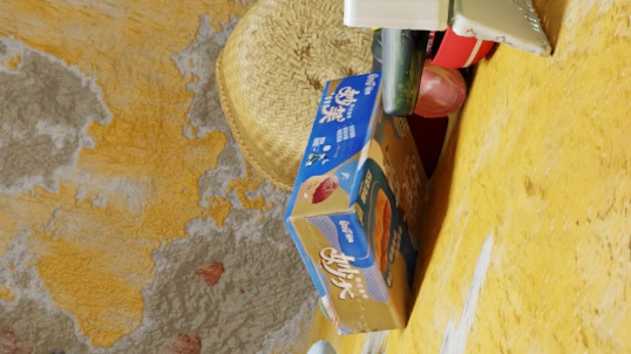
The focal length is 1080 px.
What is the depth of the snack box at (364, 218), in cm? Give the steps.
Opposite edges: (374, 73), (341, 333)
Real size ≈ 24.9 cm
Size in pixels = √((374 − 341)² + (333 − 73)²) = 262 px
Depth = focal length × real size / size in pixels = 1080 × 24.9 / 262 = 102.6 cm
